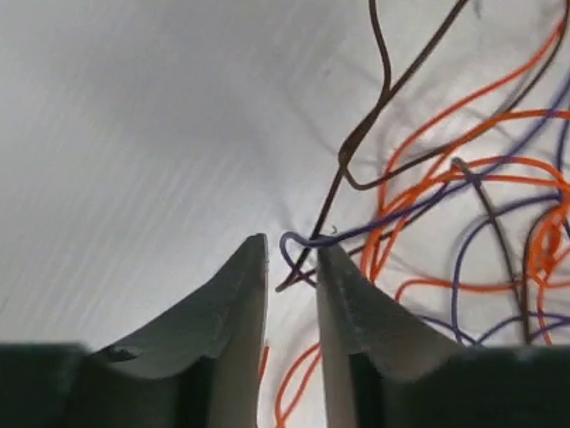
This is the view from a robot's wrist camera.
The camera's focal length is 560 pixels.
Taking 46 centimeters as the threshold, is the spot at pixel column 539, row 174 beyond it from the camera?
No
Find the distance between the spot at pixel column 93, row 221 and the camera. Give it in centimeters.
19.2 centimeters
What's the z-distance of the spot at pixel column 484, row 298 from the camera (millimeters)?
205 millimeters
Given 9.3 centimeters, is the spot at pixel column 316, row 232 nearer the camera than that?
No
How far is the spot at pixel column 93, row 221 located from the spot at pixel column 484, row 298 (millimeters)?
144 millimeters
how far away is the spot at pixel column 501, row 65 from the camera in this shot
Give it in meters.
0.175 meters
